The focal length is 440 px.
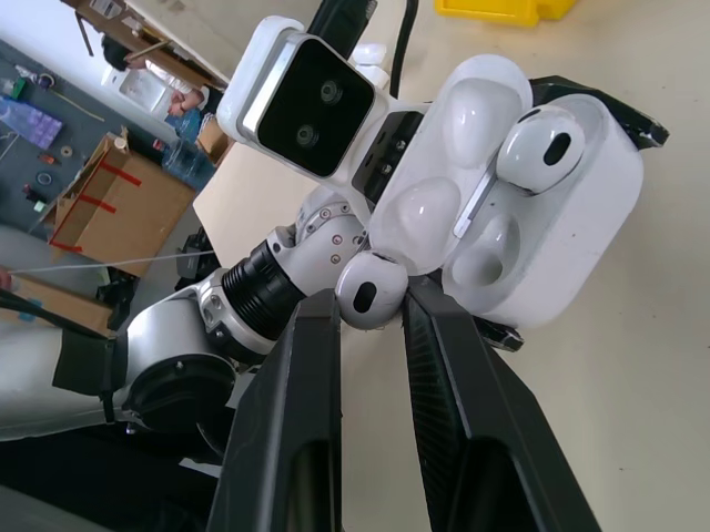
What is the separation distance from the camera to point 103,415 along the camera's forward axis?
0.26m

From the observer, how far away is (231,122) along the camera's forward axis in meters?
0.15

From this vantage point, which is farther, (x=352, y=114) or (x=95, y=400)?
(x=95, y=400)

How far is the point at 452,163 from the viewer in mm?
113

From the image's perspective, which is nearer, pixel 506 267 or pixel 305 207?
pixel 506 267

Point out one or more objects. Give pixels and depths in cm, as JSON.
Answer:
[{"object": "case", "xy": [555, 222], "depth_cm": 9.7}]

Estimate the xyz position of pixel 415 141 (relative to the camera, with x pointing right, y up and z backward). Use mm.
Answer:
(18, 34, -118)

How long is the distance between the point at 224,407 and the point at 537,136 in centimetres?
25.2

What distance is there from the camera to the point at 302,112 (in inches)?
5.91

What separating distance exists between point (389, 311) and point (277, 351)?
3.2cm

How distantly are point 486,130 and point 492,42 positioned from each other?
342 mm

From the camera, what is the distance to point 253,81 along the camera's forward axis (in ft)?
0.48

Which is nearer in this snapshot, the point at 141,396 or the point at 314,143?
the point at 314,143

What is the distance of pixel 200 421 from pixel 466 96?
252 millimetres

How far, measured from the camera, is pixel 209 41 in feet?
3.42

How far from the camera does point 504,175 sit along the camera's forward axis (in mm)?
105

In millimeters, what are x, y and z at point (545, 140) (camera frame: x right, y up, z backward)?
(43, 28, -95)

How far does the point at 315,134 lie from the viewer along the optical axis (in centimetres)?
15.6
